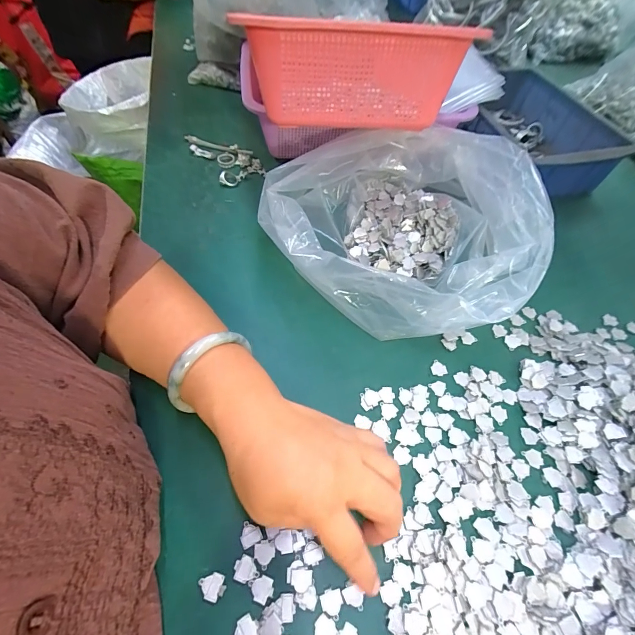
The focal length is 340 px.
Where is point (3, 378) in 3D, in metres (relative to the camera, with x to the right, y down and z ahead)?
(-0.137, 0.027, 0.148)

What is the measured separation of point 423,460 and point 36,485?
9.59 inches

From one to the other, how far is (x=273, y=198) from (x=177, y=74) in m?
0.437

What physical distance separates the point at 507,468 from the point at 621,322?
231 mm

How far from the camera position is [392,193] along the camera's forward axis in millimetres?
394

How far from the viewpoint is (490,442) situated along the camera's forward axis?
0.281 meters

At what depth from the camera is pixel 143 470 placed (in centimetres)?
21.5

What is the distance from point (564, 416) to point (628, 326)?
0.158 meters

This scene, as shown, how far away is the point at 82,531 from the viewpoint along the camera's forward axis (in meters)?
0.152

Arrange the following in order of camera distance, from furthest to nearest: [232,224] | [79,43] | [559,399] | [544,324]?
[79,43] → [232,224] → [544,324] → [559,399]

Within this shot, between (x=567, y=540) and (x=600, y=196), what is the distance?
47.7 centimetres

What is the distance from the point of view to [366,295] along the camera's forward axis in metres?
0.309

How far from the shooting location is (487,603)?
220 mm

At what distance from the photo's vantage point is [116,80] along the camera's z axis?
0.814m

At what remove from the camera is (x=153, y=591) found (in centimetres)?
20.7

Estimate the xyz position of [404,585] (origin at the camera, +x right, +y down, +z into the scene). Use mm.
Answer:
(57, 178, 225)

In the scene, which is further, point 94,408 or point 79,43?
point 79,43

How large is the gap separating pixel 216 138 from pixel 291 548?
1.710ft

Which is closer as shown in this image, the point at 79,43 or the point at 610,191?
the point at 610,191

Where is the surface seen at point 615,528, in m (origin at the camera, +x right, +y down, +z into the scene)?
(0.217, 0.153, 0.247)

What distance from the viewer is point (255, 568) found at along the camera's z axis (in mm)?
224

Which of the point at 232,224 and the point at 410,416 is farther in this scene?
the point at 232,224

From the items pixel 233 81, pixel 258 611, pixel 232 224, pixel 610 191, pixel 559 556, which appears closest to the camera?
pixel 258 611
